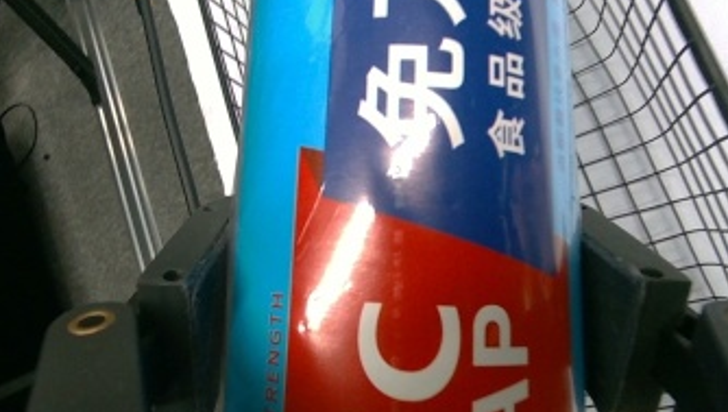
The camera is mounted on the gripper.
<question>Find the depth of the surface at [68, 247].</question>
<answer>around 39.8 inches</answer>
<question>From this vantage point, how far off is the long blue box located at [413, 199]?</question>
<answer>around 2.5 inches</answer>
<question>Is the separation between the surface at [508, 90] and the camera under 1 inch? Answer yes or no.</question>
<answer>no</answer>
